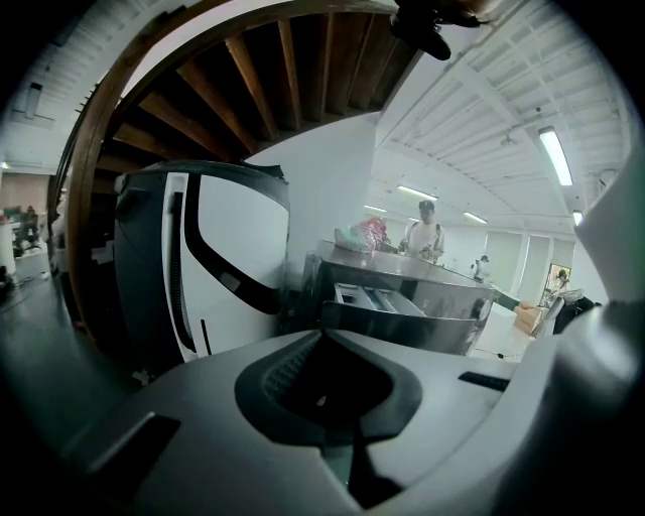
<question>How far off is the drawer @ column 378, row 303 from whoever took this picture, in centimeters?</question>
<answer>Estimated at 29.0 centimeters.</answer>
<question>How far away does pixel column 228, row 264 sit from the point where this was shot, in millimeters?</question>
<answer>Roughly 408 millimeters from the viewpoint.</answer>
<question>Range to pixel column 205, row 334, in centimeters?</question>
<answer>40.9 centimeters or so.</answer>
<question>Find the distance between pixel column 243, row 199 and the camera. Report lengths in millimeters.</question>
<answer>Maybe 394 millimeters.</answer>
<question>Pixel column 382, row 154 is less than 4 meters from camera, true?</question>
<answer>yes</answer>
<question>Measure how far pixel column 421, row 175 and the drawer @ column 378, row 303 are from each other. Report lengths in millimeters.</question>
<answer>I'd say 4037 millimeters.</answer>
